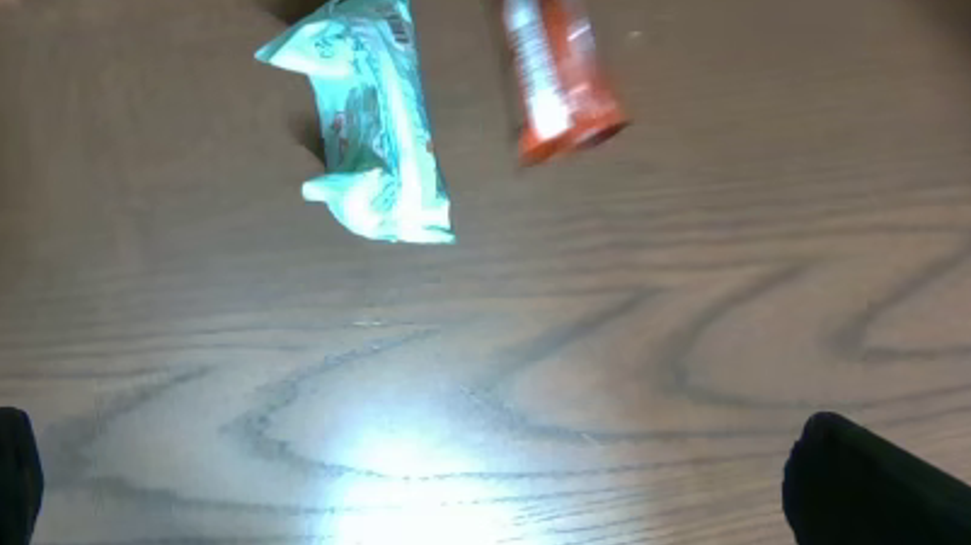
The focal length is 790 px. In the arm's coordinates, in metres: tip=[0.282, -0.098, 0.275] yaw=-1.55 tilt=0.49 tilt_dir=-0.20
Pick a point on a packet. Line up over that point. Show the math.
Packet: at (349, 47)
Where the gripper would land: (334, 263)
Error right in the picture ≈ 0.005 m
Error up in the picture ≈ 0.101 m
Picture right, in the arm's axes = (cos(yaw), sin(yaw)) = (cos(-1.55), sin(-1.55)) = (0.021, -1.000)
Picture up, in the arm's axes = (-sin(yaw), cos(yaw)) = (1.000, 0.021)
Move = error right * picture right + error up * picture up = 0.005 * (0.021, -1.000) + 0.101 * (1.000, 0.021) = (0.101, -0.003) m
New position = tip + move = (0.282, -0.098) + (0.101, -0.003) = (0.383, -0.101) m
Length of the move = sqrt(0.101^2 + (-0.003)^2) = 0.101 m
Lined up before the move (within 0.02 m)? 0.101 >= 0.02, so no
